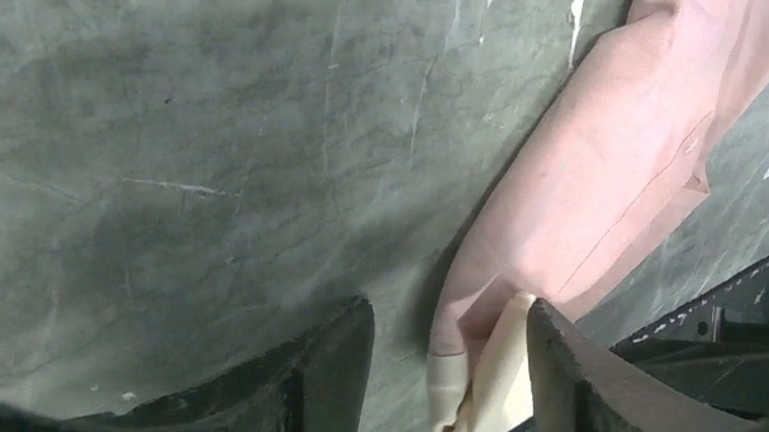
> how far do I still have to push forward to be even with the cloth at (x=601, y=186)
Approximately 4.2 cm.
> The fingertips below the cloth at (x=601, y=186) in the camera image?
Yes.
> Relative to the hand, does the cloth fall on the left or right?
Right.
